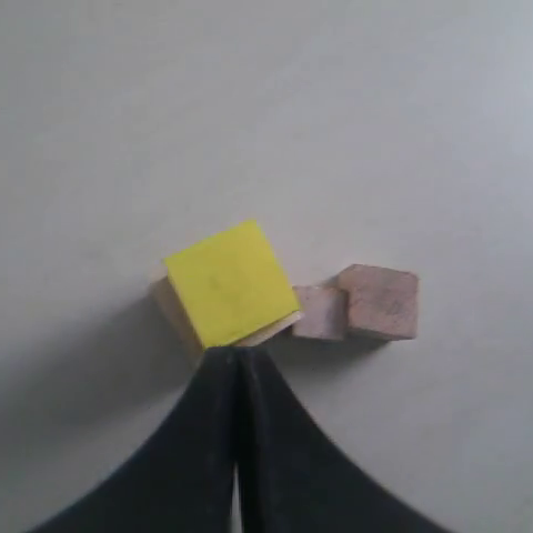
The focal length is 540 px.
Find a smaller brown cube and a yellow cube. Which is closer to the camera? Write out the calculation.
Smaller brown cube: pixel (383, 310), depth ≈ 39.3 cm
Yellow cube: pixel (230, 282), depth ≈ 29.7 cm
Depths: 29.7 < 39.3
Closer: yellow cube
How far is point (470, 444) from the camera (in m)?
0.43
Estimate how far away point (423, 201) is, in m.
0.47
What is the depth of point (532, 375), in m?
0.44
